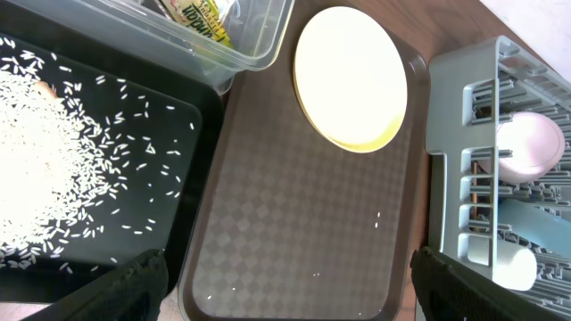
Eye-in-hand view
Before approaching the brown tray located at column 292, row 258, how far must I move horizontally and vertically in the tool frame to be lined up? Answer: right: 0.5 cm, then down: 17.2 cm
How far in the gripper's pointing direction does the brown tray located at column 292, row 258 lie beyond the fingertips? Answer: about 17.6 cm
